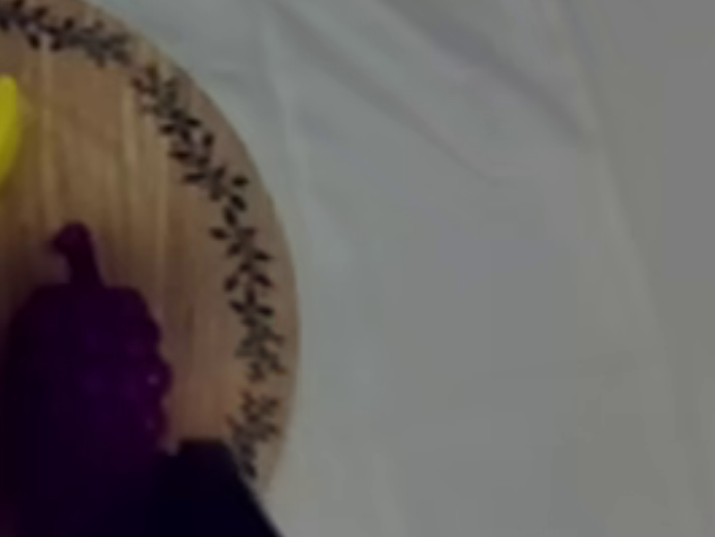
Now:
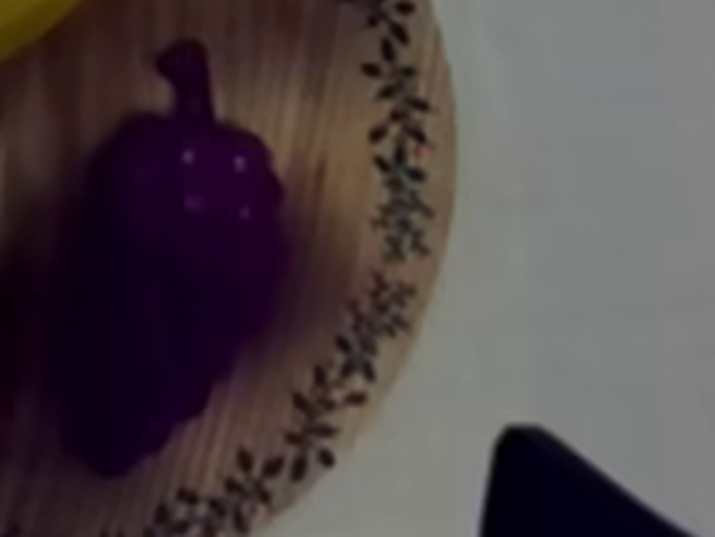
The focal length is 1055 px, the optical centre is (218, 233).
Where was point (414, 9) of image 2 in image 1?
[247, 181]
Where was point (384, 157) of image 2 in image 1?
[238, 301]
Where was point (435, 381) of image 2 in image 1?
[306, 475]
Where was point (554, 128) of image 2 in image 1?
[376, 261]
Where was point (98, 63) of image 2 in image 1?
[5, 250]
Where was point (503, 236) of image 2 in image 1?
[345, 352]
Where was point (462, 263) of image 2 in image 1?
[314, 377]
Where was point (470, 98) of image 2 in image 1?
[303, 246]
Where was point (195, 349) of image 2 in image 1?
[107, 455]
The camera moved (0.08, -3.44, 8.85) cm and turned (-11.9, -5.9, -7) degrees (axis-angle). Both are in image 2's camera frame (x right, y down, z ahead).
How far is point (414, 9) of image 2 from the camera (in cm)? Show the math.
Match in image 1: (247, 181)
Lens distortion: too large to triangulate
Depth by eye ~ 35.1 cm
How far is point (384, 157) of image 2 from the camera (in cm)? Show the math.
Match in image 1: (238, 301)
Lens distortion: small
With the camera's turn undone = (238, 301) rotated by (11.9, 5.9, 7) degrees = (353, 90)
Parallax in y = 90 - 157 = -67 px
Pixels from centre = 90 - 233 = -143 px
Depth = (focal length * move down - pixels from centre * move ahead) / parallax = (1055 * (-3.44) - (-143) * 8.85) / (-67) = (-3629.2 - (-1265.55)) / (-67) = -2363.65 / (-67) = 35.3 cm
